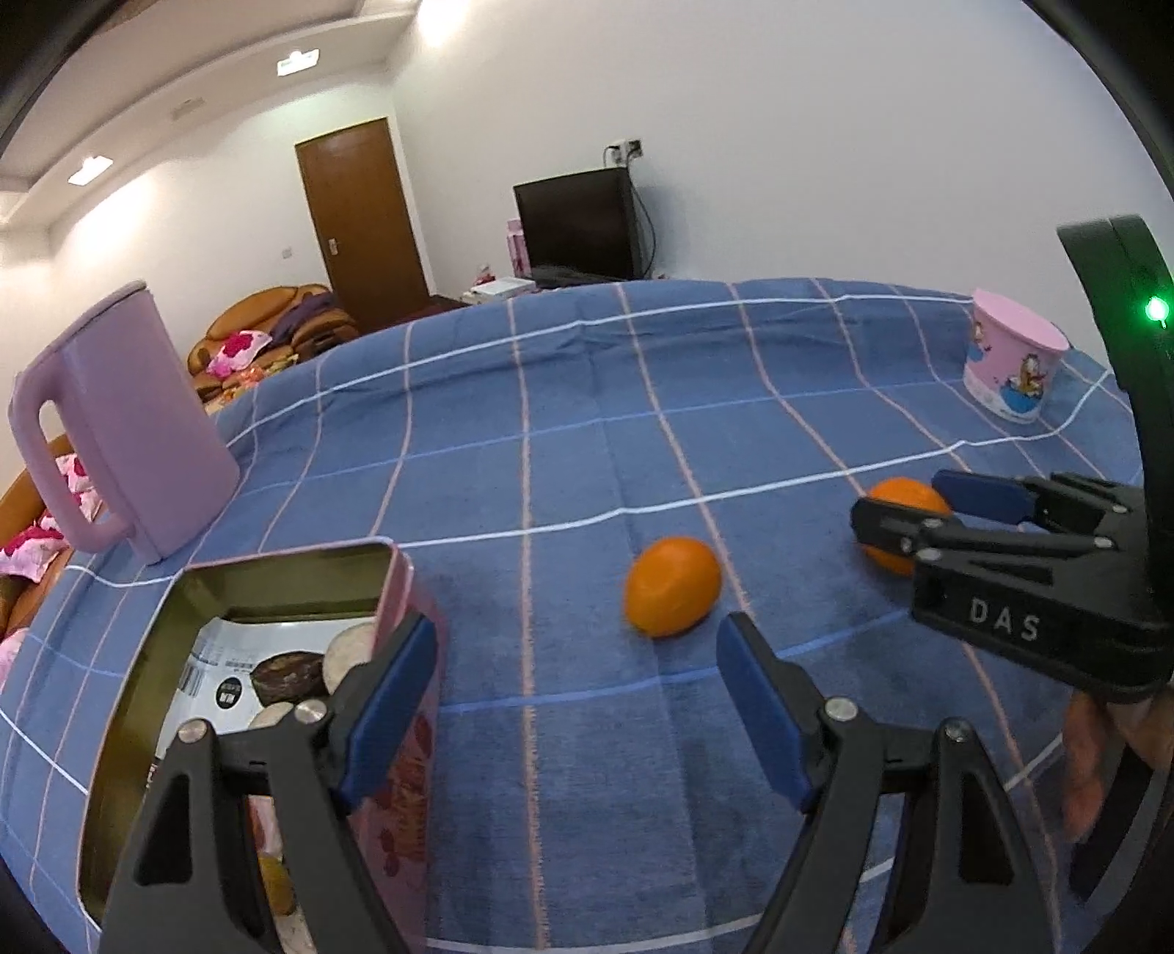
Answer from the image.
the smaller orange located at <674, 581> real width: 4.0 cm
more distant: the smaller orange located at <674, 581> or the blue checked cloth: the blue checked cloth
